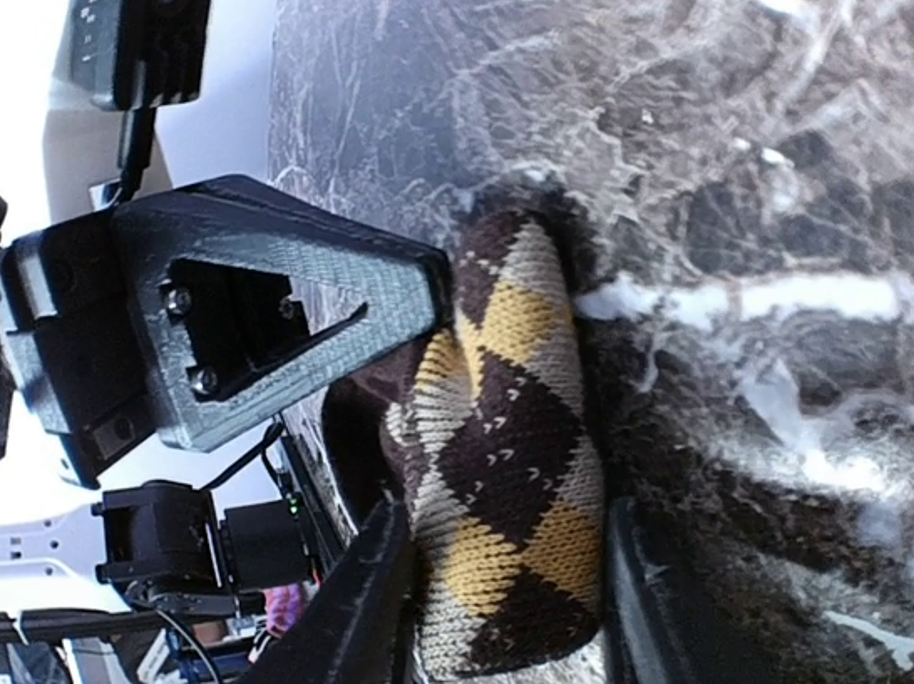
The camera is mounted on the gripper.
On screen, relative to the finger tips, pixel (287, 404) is higher.
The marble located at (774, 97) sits 8.8 centimetres from the gripper's fingertips.
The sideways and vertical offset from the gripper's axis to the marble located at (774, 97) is 3.5 centimetres right and 8.0 centimetres up.
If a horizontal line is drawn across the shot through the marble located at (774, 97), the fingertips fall below it.
